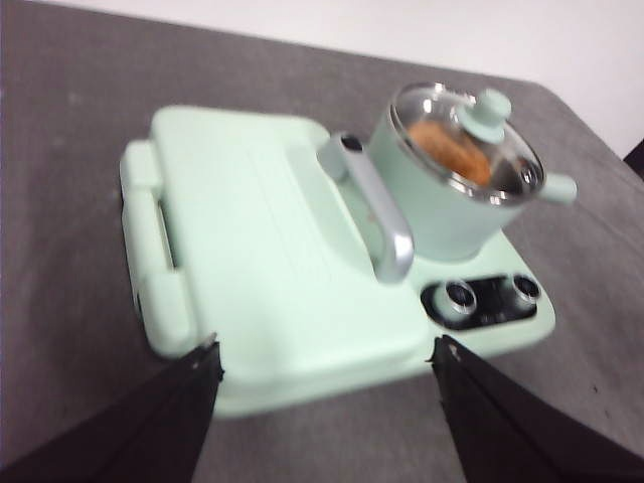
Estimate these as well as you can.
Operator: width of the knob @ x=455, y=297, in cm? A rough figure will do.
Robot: Best guess: 3 cm.
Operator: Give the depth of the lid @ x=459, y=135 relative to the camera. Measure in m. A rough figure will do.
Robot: Its depth is about 0.41 m.
